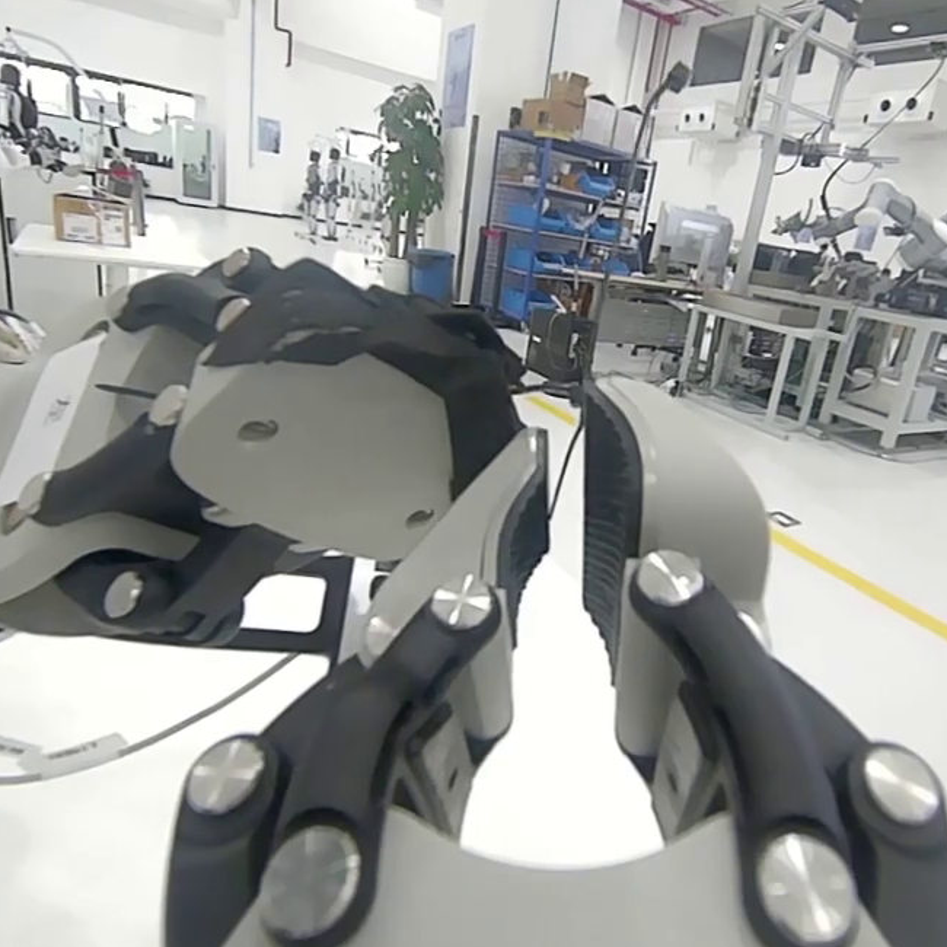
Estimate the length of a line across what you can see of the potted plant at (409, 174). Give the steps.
Physical size ≈ 129.3 cm
Endpoints: (406, 84), (413, 249)
Size in the image = √((413 - 406)² + (249 - 84)²) = 165 px
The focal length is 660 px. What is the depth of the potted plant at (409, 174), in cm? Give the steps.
Distance from the camera = focal length × physical size / size in the image = 660 × 129.3 / 165 = 517.2 cm
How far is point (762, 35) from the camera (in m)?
3.908
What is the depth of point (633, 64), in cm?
678.0
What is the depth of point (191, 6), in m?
5.964
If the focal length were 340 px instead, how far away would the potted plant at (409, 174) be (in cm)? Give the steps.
Distance from the camera = focal length × physical size / size in the image = 340 × 129.3 / 165 = 266.4 cm
